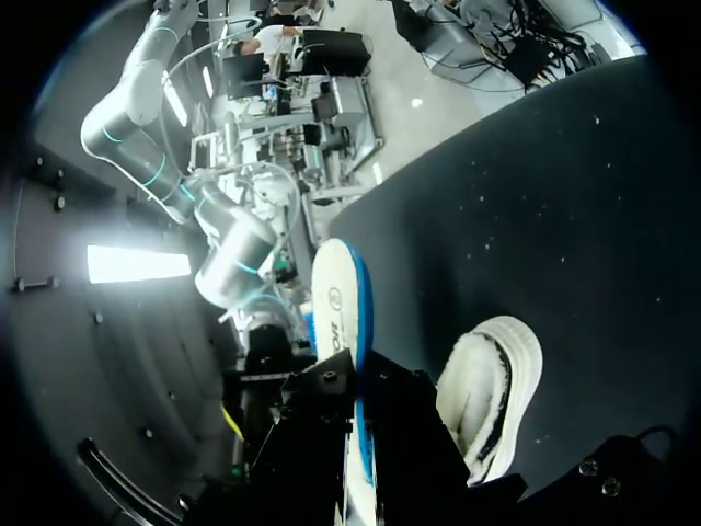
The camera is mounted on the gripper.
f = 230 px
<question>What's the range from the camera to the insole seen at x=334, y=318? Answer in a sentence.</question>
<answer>The camera is separated from the insole seen at x=334, y=318 by 11.8 cm.</answer>
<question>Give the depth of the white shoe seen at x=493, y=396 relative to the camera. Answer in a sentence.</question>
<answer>From the viewpoint of this photo, the white shoe seen at x=493, y=396 is 13.2 cm away.</answer>
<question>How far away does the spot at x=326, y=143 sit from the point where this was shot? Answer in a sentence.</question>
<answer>The estimated depth of the spot at x=326, y=143 from the camera is 192.6 cm.</answer>
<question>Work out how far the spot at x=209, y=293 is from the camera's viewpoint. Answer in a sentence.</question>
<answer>The spot at x=209, y=293 is at a depth of 34.5 cm.</answer>
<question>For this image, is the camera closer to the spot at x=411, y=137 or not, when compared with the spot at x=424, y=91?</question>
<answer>no</answer>
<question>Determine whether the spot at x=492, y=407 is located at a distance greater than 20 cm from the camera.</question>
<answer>no</answer>
